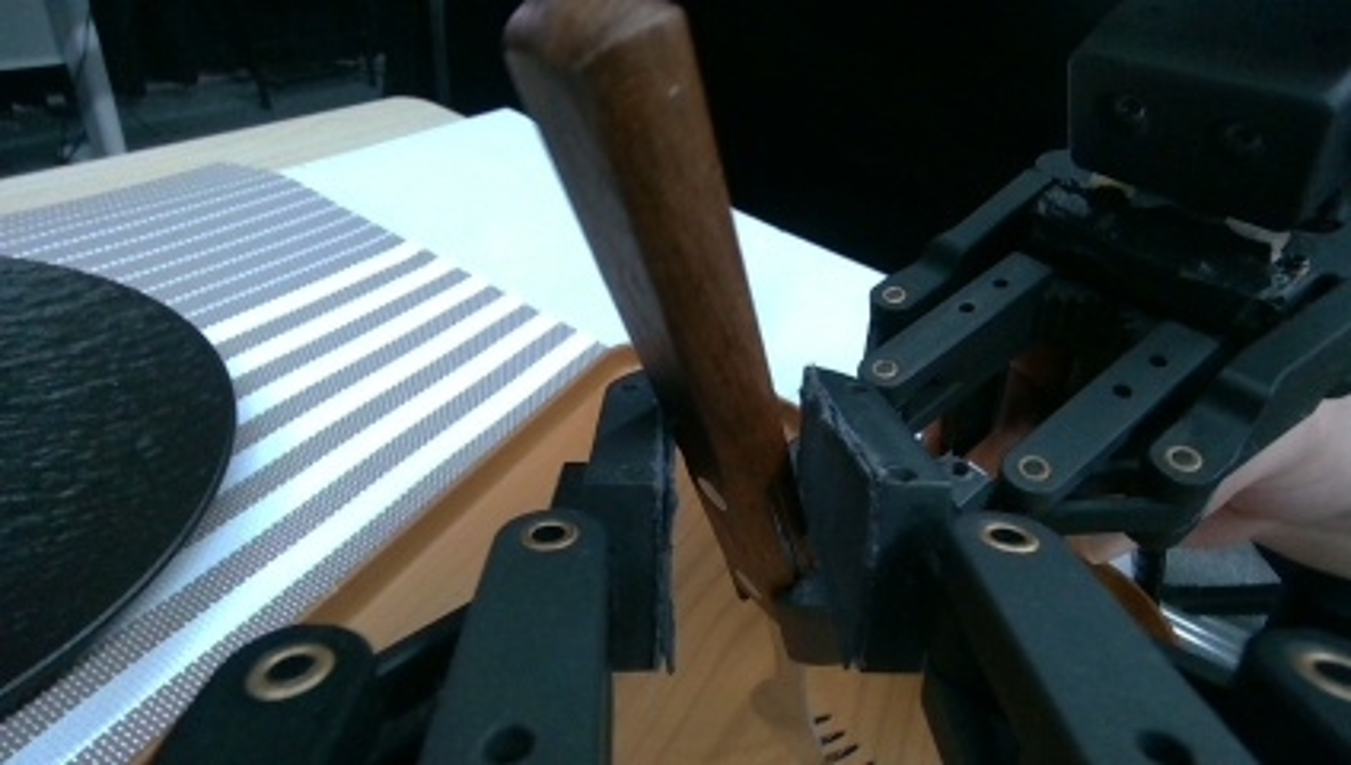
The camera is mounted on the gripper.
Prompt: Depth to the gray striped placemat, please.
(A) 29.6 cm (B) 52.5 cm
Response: (A) 29.6 cm

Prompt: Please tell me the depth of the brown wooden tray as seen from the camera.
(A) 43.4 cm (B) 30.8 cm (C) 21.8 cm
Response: (C) 21.8 cm

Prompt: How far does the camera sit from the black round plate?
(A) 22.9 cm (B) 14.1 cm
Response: (A) 22.9 cm

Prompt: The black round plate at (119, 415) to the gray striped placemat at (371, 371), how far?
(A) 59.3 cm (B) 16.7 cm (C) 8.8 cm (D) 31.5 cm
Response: (C) 8.8 cm

